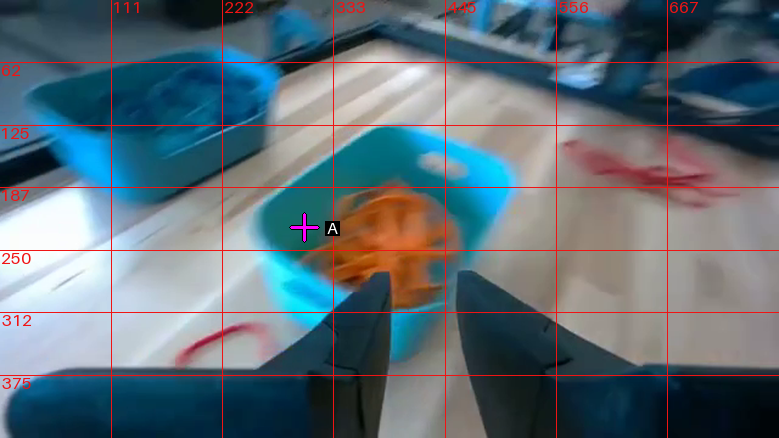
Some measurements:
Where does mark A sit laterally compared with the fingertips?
left by 6.3 cm

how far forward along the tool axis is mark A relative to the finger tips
12.7 cm

